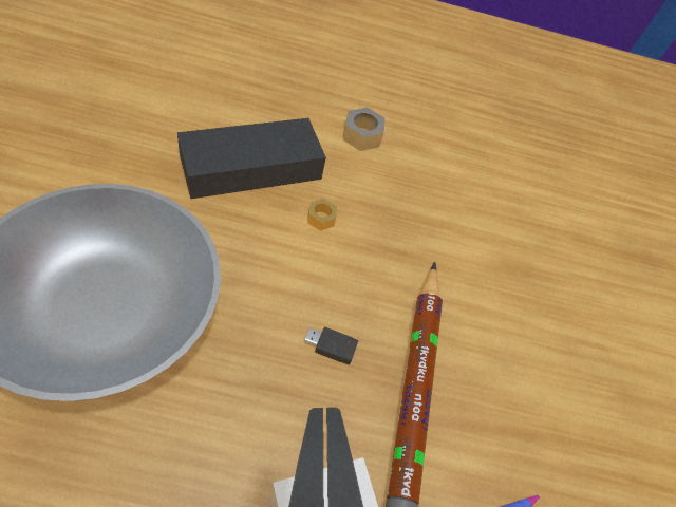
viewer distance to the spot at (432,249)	0.323 meters
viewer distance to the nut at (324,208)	0.321 meters
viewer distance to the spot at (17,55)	0.355 meters
